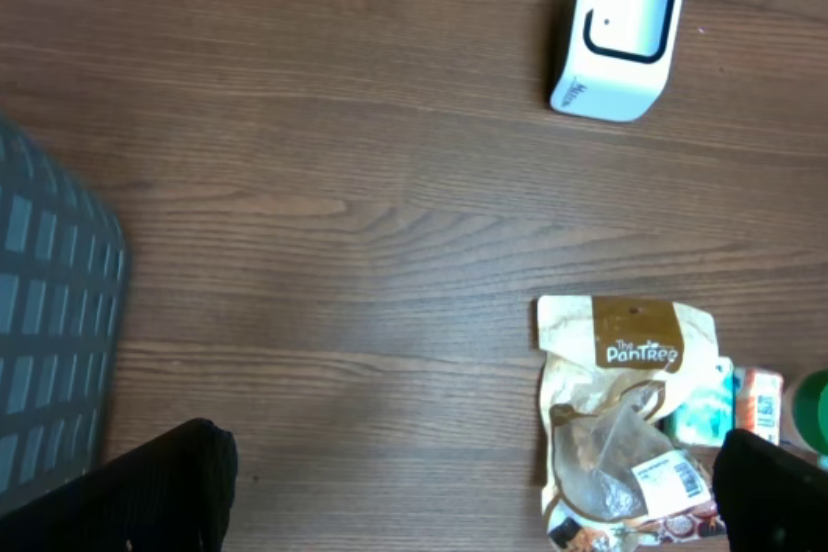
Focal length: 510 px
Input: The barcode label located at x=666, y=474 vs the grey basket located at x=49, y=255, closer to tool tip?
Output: grey basket
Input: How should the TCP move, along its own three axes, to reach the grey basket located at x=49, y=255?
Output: left: 21.3 cm, down: 3.2 cm, forward: 16.2 cm
